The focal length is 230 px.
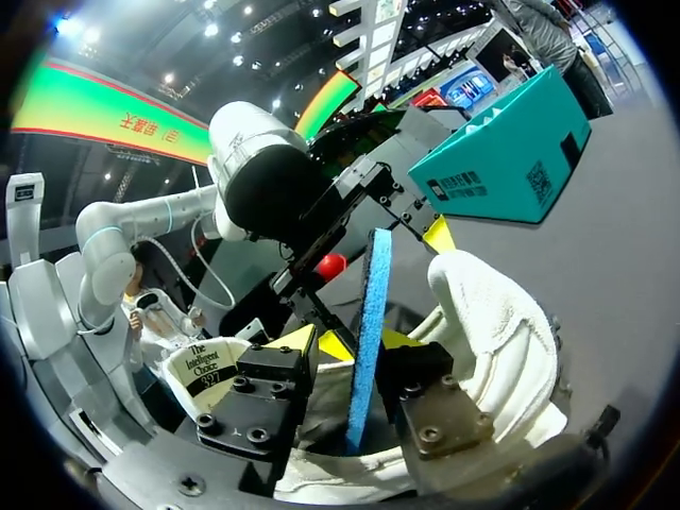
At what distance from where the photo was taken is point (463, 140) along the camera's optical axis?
0.794 ft

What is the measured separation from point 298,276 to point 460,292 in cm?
13.1

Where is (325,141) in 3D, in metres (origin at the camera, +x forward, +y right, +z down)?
(2.448, -0.198, -1.217)

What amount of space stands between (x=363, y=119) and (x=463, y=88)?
608.4 centimetres

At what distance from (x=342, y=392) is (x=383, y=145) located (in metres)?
2.578

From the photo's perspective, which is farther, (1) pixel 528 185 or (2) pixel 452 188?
(2) pixel 452 188

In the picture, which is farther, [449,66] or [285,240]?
[449,66]

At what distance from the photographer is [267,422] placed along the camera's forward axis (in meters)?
0.045

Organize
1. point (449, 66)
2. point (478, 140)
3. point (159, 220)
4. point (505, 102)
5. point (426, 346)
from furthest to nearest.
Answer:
point (449, 66) > point (159, 220) > point (505, 102) > point (478, 140) > point (426, 346)

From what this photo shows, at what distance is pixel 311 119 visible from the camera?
5.832 metres

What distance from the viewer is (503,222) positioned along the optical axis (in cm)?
28.4

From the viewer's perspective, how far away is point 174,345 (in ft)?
2.494

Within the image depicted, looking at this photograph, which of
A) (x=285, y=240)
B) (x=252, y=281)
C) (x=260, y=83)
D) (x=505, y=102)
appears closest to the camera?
(x=285, y=240)

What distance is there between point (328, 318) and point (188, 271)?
3.711 m

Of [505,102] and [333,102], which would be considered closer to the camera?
[505,102]

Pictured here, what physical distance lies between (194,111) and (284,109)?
266.6 centimetres

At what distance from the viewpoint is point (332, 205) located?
0.566 feet

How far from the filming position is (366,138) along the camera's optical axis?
255.0 centimetres

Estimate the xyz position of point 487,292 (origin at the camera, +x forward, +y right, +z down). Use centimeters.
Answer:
(6.6, 5.1, 1.7)

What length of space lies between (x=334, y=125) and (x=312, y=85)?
486.4 centimetres

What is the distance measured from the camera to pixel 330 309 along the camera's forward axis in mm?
579

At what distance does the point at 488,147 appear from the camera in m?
0.208

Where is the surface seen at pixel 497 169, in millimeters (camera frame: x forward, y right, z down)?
(222, 194, -95)
